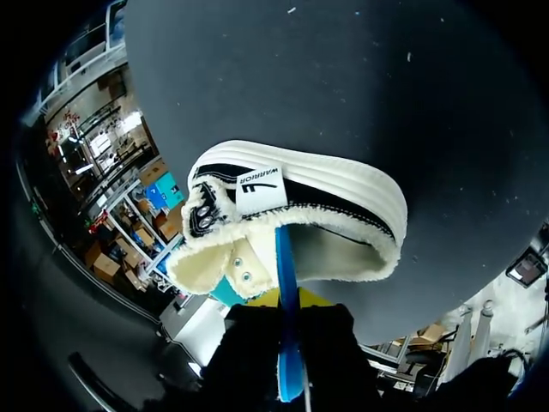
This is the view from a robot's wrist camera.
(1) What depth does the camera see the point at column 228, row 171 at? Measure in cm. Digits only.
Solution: 14.4
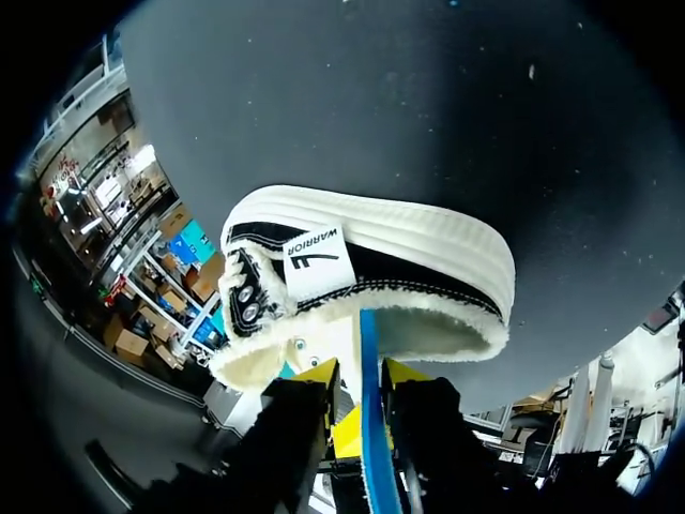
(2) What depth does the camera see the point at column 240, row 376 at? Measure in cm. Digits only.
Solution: 13.3
